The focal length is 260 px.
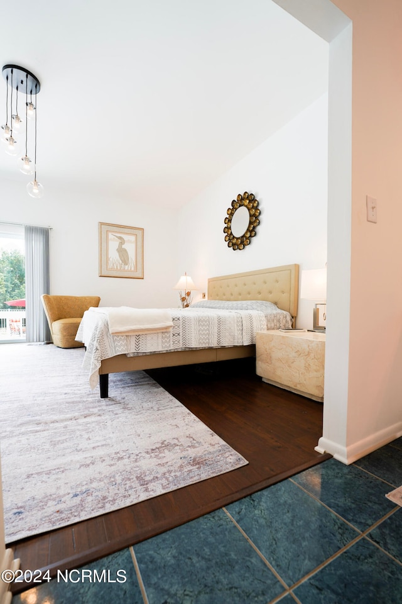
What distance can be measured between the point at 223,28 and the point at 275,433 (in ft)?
9.33

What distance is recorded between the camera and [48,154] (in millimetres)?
3674

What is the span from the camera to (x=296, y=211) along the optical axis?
2977 mm

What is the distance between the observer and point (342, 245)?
123 centimetres

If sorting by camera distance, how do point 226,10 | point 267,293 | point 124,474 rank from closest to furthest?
point 124,474, point 226,10, point 267,293

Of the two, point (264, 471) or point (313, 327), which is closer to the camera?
point (264, 471)

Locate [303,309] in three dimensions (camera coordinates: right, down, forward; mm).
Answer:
(1133, 87, 2912)

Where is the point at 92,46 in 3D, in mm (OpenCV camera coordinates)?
(-868, -2041, 2104)

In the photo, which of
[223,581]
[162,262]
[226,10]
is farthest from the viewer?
[162,262]

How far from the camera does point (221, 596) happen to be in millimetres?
655

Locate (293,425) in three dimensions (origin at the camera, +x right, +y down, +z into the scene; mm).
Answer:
(560, 746, 1587)

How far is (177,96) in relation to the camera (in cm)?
263

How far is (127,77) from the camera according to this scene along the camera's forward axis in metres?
2.39

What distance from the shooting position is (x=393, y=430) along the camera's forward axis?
1.44 m

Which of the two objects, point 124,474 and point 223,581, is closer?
point 223,581

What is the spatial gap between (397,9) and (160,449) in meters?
2.62

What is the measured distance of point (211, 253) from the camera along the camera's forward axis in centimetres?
457

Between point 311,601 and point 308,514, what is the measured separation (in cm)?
28

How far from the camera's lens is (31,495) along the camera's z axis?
100 cm

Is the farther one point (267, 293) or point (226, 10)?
point (267, 293)

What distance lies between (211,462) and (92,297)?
409 centimetres

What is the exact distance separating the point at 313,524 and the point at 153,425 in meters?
0.95

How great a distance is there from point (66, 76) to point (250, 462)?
3333mm
